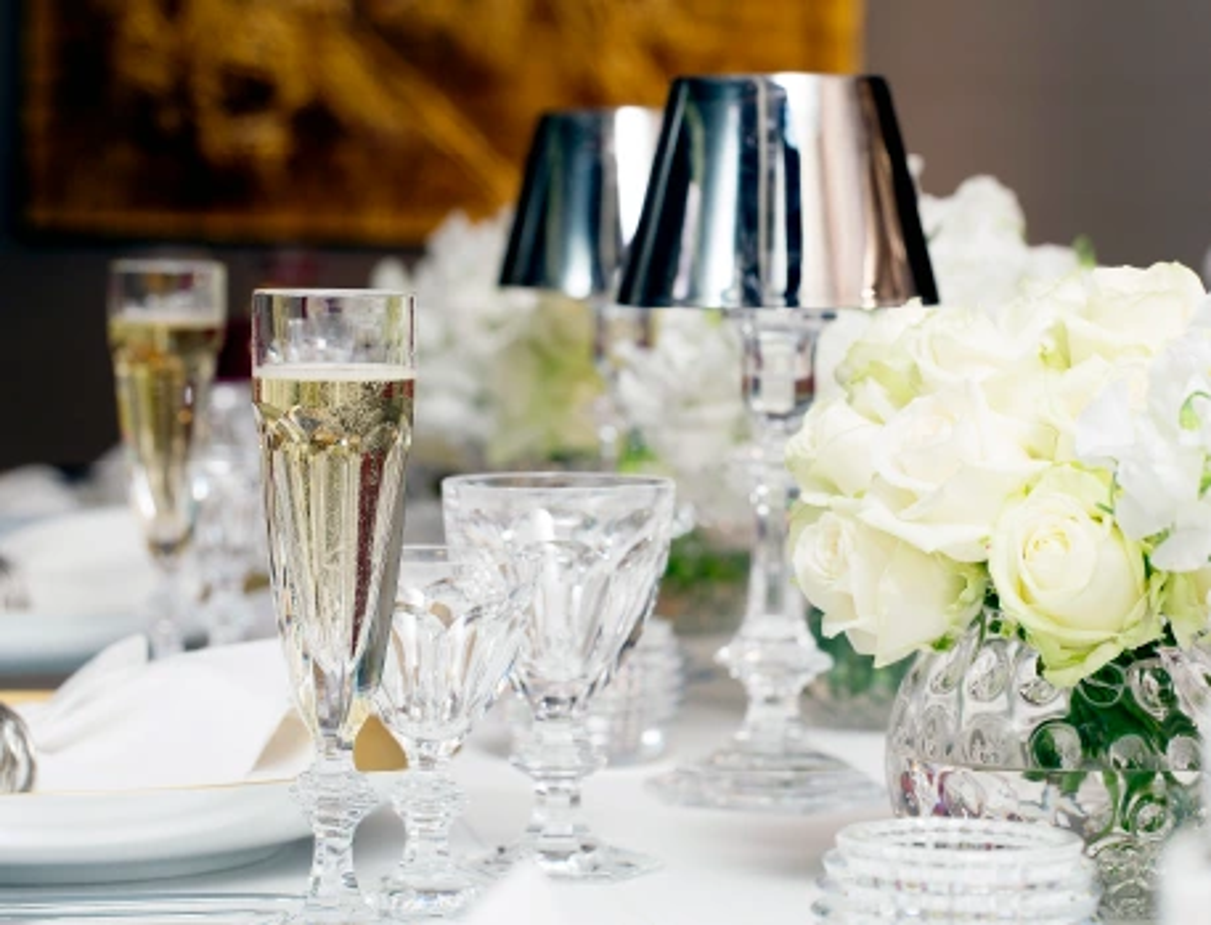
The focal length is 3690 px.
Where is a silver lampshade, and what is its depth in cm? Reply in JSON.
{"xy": [780, 200], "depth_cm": 150.8}
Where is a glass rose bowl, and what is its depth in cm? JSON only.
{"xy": [1055, 748], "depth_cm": 126.0}
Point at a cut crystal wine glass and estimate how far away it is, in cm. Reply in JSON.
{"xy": [332, 534], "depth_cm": 125.0}
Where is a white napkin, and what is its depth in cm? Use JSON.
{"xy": [168, 719], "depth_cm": 141.7}
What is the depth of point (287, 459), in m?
1.254
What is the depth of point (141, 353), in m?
1.808
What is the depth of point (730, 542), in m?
1.885
